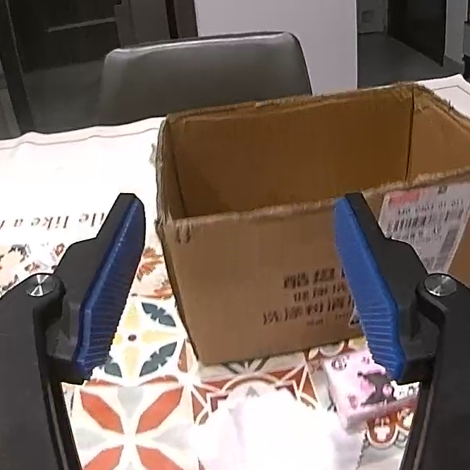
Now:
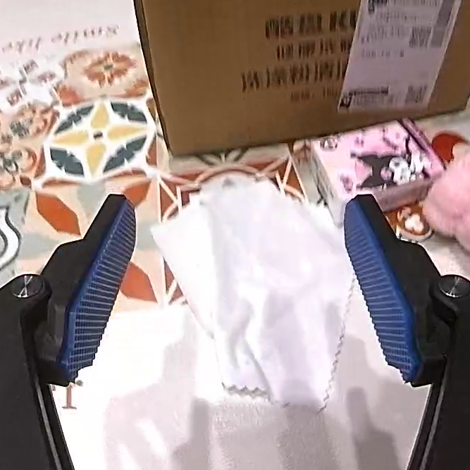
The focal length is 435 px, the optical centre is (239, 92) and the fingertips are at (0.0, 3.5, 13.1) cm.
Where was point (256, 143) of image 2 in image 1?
[275, 353]
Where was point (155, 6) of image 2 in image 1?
[184, 270]
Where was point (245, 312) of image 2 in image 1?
out of view
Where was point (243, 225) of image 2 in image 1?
[265, 429]
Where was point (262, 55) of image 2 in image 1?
[281, 299]
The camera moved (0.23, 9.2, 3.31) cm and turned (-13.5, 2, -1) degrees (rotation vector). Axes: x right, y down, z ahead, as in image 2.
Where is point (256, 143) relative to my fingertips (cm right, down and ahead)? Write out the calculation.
In image 1: (275, 353)
Lens distortion: too large to triangulate
Estimated depth ≈ 29.0 cm
Right of the camera = (x - centre x) × depth / focal length = (256 - 239) × 29.0 / 435 = 1.1 cm
Down from the camera = (y - centre y) × depth / focal length = (143 - 92) × 29.0 / 435 = 3.4 cm
Offset = (right, down, depth) - fingertips = (1.1, 3.4, 29.0) - (0.0, 3.5, 13.1) = (1.1, -0.1, 15.9) cm
Is that point where the fingertips would close? no
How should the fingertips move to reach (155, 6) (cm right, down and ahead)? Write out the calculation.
In image 1: (184, 270)
Lens distortion: too large to triangulate
Estimated depth ≈ 22.1 cm
Right of the camera ≈ -4.4 cm
Down from the camera ≈ -4.5 cm
Offset = (right, down, depth) - fingertips = (-4.4, -4.5, 22.1) - (0.0, 3.5, 13.1) = (-4.4, -8.0, 9.0) cm
Is that point where the fingertips would close? no
